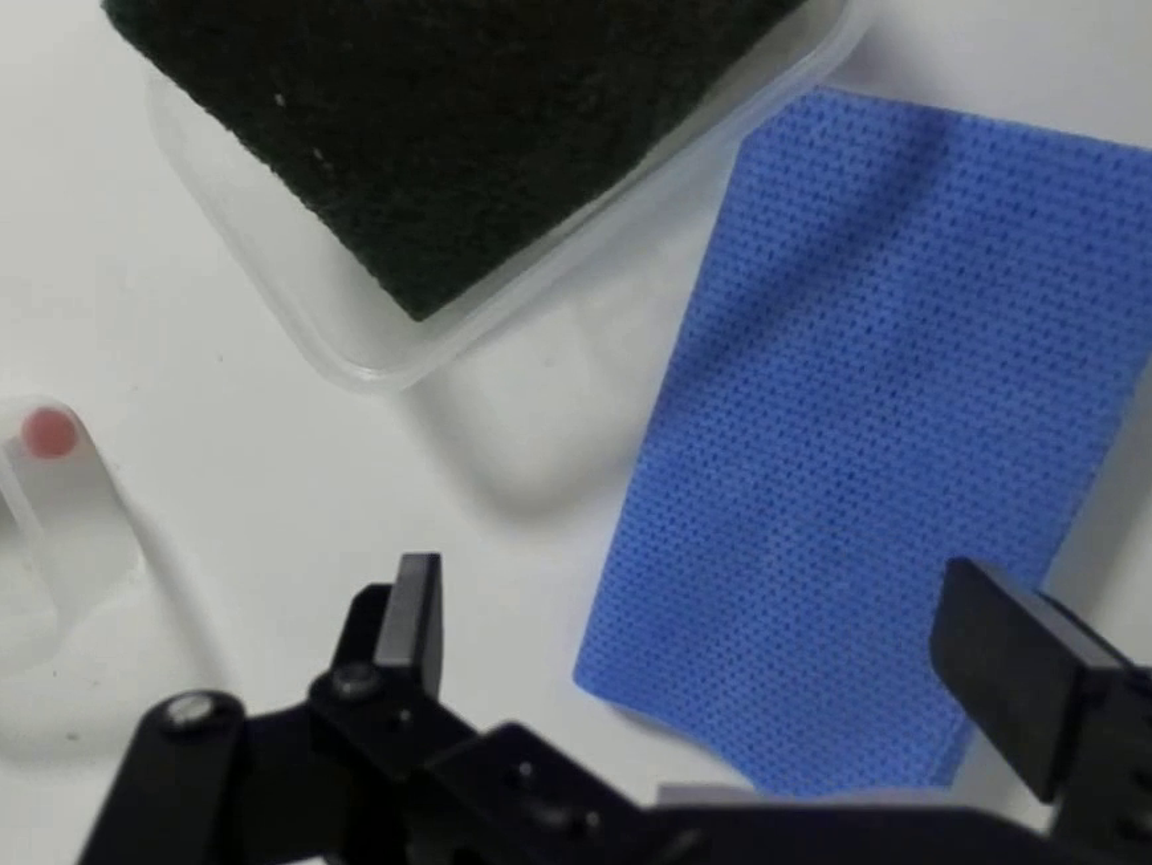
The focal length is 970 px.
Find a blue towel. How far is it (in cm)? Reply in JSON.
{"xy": [863, 423], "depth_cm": 27.3}
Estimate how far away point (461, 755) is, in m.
0.095
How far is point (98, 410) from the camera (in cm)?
39.3
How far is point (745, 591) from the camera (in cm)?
30.4
